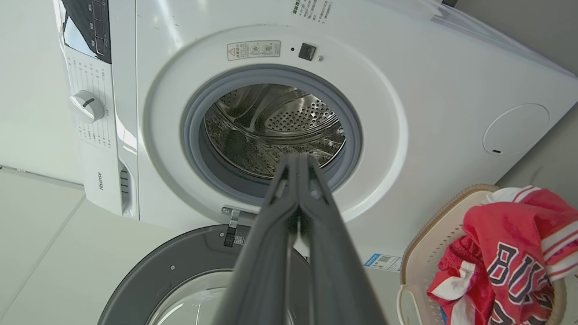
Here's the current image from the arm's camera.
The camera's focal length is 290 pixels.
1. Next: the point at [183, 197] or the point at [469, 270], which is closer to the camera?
The point at [469, 270]
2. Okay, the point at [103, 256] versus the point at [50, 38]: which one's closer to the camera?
The point at [50, 38]
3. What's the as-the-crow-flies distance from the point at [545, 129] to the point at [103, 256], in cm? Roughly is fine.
157 centimeters
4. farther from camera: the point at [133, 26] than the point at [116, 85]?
No
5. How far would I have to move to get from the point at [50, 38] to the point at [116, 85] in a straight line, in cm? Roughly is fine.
81 centimeters
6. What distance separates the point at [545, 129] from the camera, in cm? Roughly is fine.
48 centimeters
